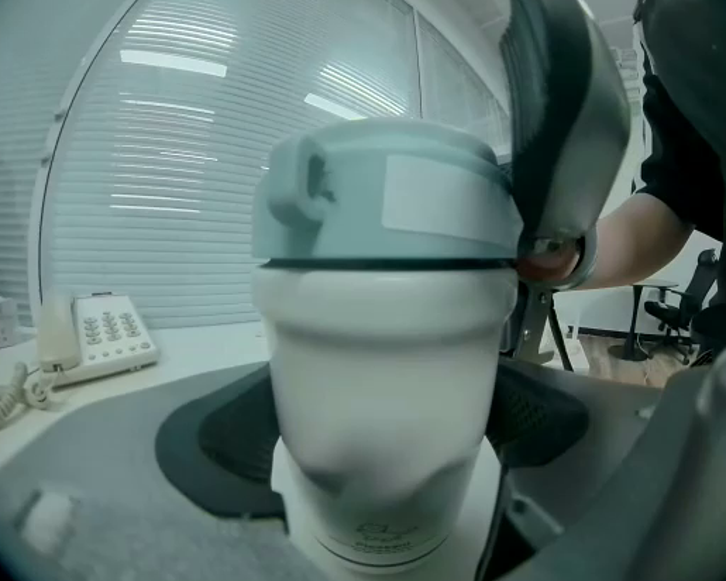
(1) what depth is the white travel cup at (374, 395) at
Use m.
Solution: 0.049 meters
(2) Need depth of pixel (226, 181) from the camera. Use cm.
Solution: 39.5 centimeters
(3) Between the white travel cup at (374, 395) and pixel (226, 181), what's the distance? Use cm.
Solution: 53.4 centimeters
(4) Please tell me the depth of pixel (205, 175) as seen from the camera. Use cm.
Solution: 36.5 centimeters
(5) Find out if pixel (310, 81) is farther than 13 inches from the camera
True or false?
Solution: true
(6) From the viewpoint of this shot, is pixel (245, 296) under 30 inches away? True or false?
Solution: true
